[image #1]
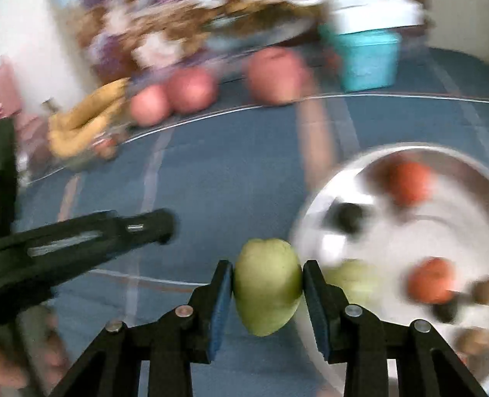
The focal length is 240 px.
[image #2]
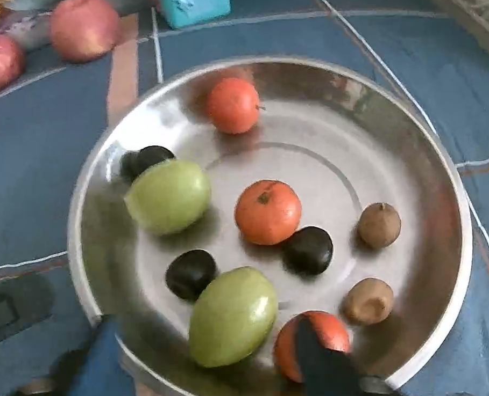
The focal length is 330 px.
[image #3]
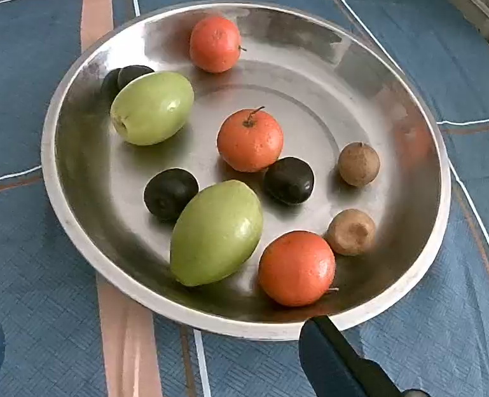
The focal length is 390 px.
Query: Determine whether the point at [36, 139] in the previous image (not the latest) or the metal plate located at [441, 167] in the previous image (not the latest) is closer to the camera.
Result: The metal plate located at [441, 167] in the previous image (not the latest).
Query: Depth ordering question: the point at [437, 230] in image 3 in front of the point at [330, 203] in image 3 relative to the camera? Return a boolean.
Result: True
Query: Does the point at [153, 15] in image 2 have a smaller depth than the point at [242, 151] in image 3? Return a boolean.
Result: False
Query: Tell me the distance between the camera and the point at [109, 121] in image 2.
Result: ~237mm.
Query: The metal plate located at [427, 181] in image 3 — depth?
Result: ~210mm.
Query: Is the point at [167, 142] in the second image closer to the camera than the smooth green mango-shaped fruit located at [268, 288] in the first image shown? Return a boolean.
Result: False
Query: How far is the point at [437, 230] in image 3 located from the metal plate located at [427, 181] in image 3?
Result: ~37mm.
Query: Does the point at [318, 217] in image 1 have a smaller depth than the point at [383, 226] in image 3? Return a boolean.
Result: True
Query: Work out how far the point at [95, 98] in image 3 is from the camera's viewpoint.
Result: ~219mm.
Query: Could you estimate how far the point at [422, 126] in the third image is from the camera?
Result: ~224mm.
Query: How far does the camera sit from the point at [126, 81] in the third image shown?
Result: ~224mm.
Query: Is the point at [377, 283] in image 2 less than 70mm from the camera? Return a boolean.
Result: False
